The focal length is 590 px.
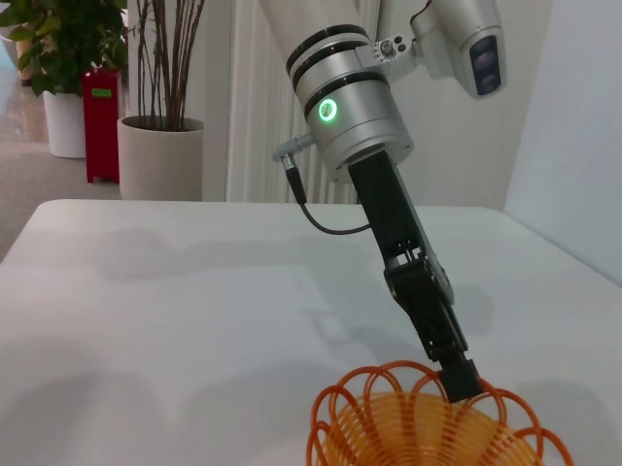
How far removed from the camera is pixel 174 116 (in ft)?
8.800

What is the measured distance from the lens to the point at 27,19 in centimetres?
332.4

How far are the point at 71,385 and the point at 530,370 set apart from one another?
1.047 ft

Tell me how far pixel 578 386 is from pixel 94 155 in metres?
3.276

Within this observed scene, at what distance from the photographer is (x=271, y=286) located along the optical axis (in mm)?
533

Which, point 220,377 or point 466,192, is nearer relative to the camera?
point 220,377

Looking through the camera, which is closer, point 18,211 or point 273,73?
point 273,73

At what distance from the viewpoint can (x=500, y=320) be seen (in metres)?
0.511

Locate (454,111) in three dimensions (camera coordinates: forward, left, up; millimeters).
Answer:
(1418, -329, 296)

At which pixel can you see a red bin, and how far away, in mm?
(102, 135), 3290 mm

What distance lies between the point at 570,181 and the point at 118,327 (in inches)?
20.91

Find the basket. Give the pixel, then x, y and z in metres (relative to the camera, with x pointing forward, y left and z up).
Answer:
(428, 427), at (0.342, -0.064, -0.112)

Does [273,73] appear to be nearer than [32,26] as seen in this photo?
Yes

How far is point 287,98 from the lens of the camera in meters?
2.031

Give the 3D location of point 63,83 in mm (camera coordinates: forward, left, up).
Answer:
(3461, 1476, 883)

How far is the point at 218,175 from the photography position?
91.53 inches

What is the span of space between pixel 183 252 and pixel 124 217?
122 millimetres

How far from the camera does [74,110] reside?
348.0 centimetres

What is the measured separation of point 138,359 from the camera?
1.338 ft
